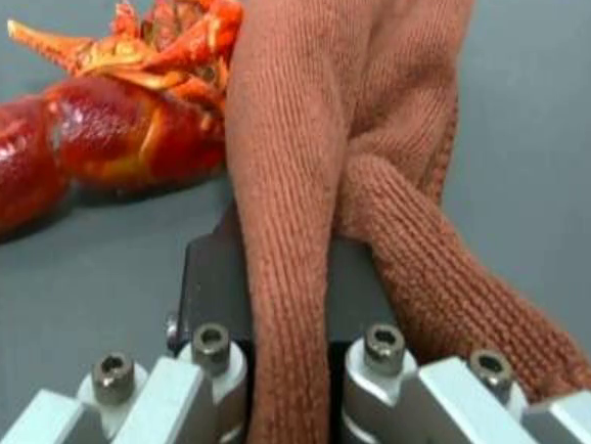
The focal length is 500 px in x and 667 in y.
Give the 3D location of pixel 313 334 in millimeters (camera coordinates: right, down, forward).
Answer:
(3, 15, 92)

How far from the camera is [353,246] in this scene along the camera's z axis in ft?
0.377

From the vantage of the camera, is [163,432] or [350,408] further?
[350,408]

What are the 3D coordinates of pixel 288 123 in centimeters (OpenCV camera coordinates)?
(-0.2, -1.7, 11.5)

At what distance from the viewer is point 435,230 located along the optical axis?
0.113m

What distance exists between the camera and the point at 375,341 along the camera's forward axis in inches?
3.53

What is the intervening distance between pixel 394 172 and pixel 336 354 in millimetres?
41

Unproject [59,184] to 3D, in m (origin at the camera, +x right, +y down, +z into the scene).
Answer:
(-0.073, -0.009, 0.146)

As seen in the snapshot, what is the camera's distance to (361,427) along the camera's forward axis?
90 millimetres

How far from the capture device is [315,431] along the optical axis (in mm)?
88

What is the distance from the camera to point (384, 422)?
86mm

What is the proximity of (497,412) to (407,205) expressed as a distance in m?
0.048

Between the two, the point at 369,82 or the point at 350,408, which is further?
the point at 369,82

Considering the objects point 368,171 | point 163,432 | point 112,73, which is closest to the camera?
point 163,432

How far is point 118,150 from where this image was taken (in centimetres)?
15.0

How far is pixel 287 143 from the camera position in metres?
0.112

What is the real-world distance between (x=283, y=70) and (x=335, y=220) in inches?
1.21

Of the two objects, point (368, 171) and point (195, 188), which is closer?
point (368, 171)

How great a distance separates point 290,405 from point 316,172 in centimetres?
3.9

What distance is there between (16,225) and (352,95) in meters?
0.102

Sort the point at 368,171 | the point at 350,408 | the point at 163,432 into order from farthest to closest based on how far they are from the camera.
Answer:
the point at 368,171 → the point at 350,408 → the point at 163,432

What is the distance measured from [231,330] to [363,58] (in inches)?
2.99

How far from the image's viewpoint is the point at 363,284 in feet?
0.346
